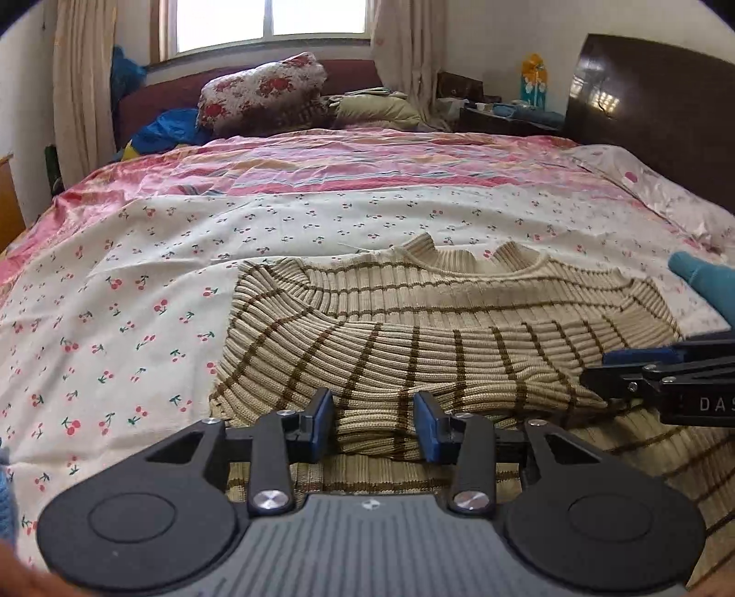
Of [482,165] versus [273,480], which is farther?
[482,165]

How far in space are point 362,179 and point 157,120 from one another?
1.540 m

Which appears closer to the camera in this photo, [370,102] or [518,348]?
[518,348]

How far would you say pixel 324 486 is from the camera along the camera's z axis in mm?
136

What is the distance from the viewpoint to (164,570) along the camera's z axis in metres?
0.036

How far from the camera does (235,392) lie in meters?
0.159

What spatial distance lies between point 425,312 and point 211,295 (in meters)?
0.170

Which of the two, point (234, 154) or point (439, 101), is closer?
point (234, 154)

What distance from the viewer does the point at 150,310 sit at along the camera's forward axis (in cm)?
24.5

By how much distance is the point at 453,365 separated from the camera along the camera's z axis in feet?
0.604

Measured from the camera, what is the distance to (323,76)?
49.37 inches

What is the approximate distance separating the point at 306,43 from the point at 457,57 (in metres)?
0.971

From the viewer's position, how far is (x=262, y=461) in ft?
0.244

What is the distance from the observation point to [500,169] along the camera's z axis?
25.00 inches

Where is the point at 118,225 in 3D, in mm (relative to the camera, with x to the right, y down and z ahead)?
(-312, -117, 328)

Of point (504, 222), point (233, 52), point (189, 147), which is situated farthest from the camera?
point (233, 52)

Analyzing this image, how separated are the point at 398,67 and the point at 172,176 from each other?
5.407ft

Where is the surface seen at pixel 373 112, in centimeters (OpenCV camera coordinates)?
(1.4, -93.2, 134.6)

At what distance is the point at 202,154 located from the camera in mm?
727

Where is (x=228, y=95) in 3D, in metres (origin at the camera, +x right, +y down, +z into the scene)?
(-0.614, -0.973, 1.160)

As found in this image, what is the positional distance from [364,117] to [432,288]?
140.5 centimetres

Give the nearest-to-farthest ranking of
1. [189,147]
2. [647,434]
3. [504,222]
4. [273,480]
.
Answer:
[273,480] < [647,434] < [504,222] < [189,147]

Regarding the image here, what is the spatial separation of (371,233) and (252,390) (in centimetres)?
24.9
